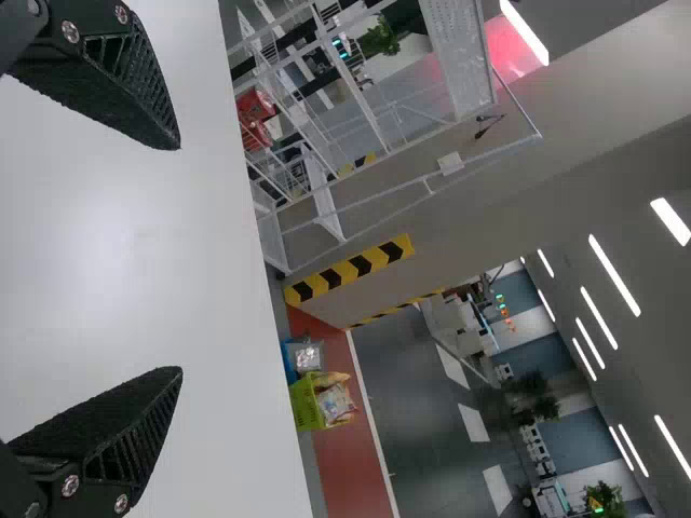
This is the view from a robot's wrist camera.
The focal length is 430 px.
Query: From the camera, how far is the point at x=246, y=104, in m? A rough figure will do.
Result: Close to 1.68 m.
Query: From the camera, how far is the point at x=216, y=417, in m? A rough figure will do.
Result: Close to 0.38 m.
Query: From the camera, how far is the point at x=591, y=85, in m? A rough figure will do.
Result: Close to 2.15 m.
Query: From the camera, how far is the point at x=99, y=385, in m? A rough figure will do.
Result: Close to 0.29 m.
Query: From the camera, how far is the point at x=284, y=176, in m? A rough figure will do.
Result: Close to 2.57 m.
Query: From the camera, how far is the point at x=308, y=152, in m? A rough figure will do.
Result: Close to 2.32 m.
